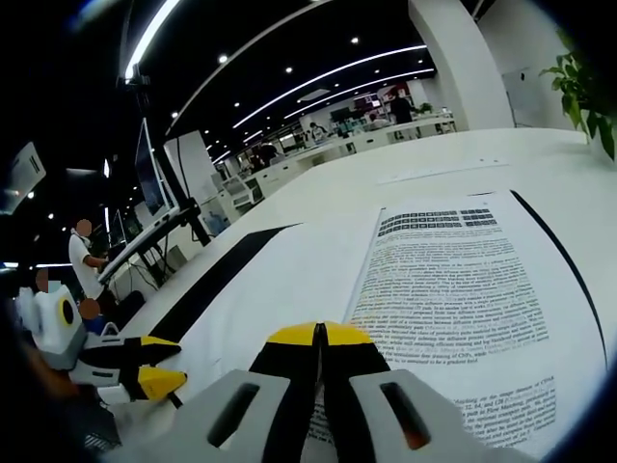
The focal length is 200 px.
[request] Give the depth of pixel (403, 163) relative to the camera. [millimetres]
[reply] Roughly 465 mm from the viewpoint.
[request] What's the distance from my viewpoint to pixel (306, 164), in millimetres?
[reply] 2654 mm or so.
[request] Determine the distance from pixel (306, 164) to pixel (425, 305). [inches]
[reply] Estimated: 108.4 in.
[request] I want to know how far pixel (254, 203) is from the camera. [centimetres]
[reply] Approximately 299.9 cm.
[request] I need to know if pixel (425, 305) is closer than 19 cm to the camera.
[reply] Yep.
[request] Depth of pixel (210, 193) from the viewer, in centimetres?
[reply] I'd estimate 413.8 cm.
